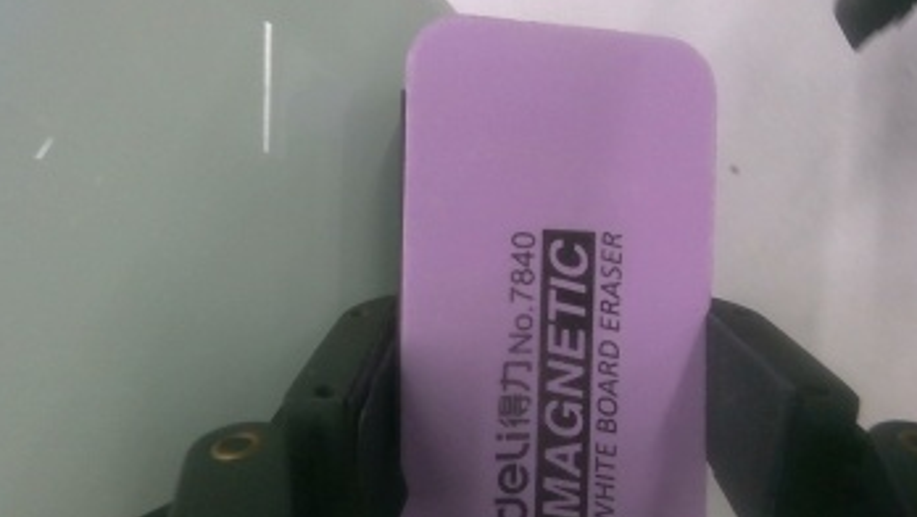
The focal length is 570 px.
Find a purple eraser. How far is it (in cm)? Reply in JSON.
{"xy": [562, 114], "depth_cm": 8.1}
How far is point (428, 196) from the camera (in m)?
0.08
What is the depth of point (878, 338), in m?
0.20
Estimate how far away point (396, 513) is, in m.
0.08
